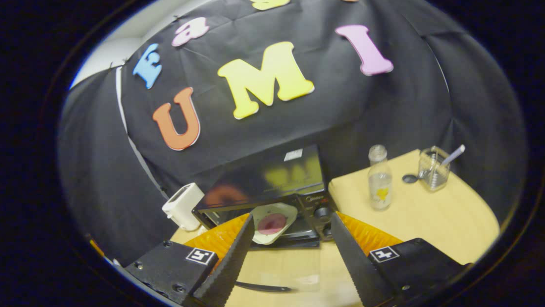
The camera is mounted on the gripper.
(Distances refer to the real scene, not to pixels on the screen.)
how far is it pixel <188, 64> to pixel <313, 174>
Just about 32.1 inches.
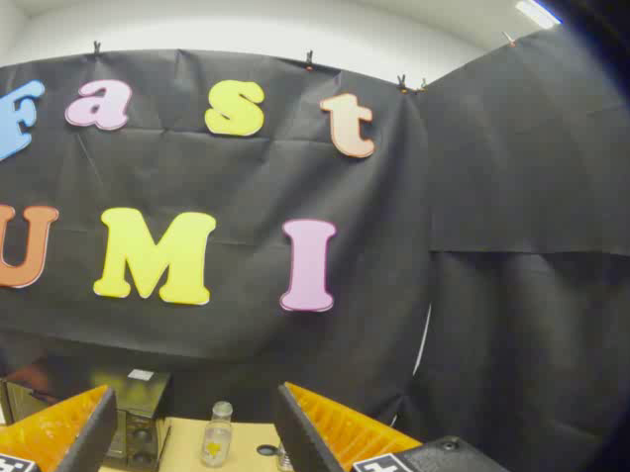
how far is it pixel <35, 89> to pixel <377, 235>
Just about 53.8 inches.
